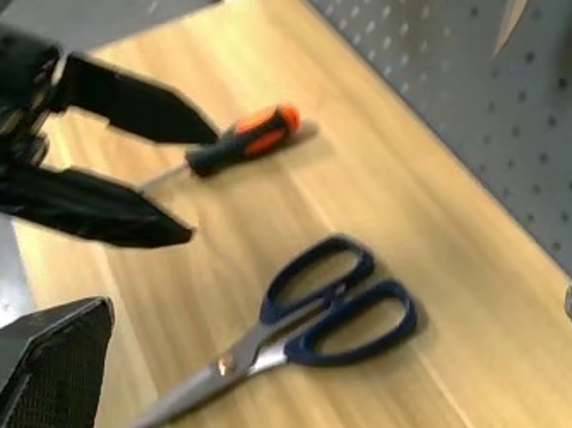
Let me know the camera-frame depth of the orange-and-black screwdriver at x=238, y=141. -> 18.9 inches
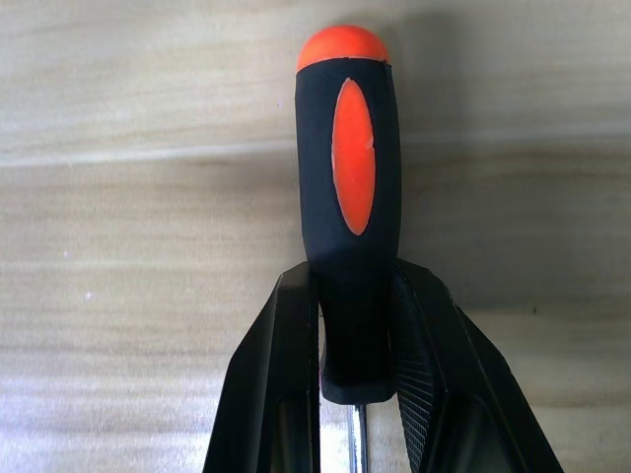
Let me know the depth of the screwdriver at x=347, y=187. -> 3.3 inches
